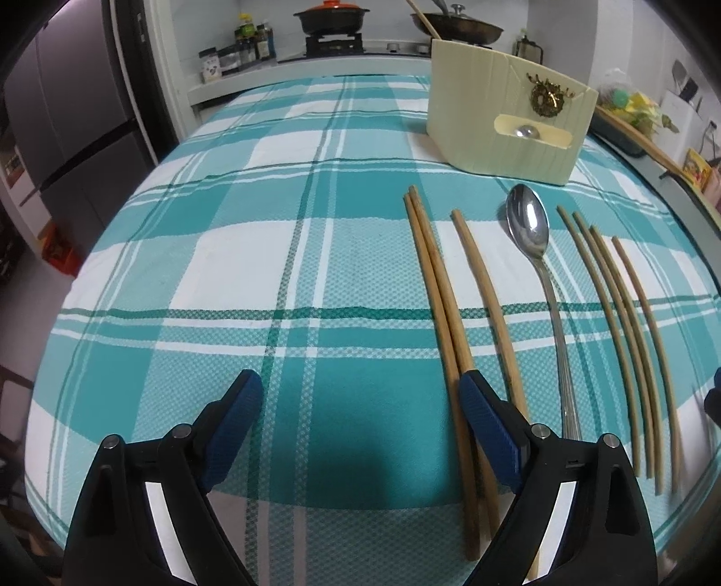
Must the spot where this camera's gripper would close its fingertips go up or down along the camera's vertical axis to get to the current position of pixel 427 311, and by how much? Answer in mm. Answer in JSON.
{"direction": "up", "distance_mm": 28}

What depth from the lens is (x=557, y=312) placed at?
13.6 centimetres

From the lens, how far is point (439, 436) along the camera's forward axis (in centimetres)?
10.6

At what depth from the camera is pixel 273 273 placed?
0.536 ft

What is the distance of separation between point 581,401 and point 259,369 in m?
0.17

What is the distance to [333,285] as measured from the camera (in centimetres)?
15.6

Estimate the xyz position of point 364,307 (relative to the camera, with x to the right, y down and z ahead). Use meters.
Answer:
(0.003, 0.005, 0.146)

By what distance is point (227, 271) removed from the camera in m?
0.17

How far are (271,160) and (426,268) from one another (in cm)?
20.5

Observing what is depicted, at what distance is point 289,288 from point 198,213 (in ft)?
0.44

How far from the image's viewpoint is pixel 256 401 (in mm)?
108

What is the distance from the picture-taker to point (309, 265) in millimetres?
165

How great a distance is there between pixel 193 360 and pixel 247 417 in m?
0.06

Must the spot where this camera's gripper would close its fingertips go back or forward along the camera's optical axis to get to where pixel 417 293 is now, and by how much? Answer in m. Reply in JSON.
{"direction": "forward", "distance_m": 0.020}

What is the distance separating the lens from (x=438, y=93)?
0.22m

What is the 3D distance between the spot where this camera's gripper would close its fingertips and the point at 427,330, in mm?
40

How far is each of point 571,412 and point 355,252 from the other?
15.6cm

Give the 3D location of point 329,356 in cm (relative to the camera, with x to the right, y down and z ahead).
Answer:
(-1.4, 2.8, 13.1)

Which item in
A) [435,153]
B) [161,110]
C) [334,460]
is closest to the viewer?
[334,460]

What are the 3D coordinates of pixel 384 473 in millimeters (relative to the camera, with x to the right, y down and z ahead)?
(11, 72, 98)

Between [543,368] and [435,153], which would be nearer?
[543,368]

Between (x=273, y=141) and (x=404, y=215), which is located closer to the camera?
(x=404, y=215)

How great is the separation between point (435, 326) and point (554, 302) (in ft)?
0.27

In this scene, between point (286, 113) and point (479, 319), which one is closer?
point (479, 319)

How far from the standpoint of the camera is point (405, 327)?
0.14m

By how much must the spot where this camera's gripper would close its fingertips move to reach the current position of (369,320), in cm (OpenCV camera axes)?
(0.6, -2.3, 1.1)

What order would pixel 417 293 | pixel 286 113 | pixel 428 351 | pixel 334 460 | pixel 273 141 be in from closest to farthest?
pixel 334 460
pixel 428 351
pixel 417 293
pixel 273 141
pixel 286 113
